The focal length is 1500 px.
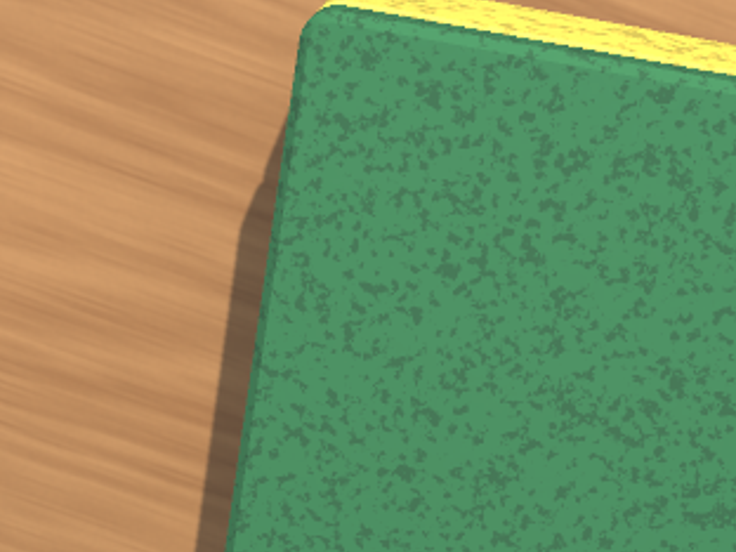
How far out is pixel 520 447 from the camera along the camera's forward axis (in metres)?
0.150

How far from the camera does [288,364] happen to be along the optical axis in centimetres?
15.0

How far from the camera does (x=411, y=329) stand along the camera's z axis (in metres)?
0.147

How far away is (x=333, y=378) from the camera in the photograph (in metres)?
0.150

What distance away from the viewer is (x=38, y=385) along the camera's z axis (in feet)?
0.605

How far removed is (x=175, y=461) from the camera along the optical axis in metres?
0.186

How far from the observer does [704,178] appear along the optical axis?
0.458 ft

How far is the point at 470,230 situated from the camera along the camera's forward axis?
0.144 m
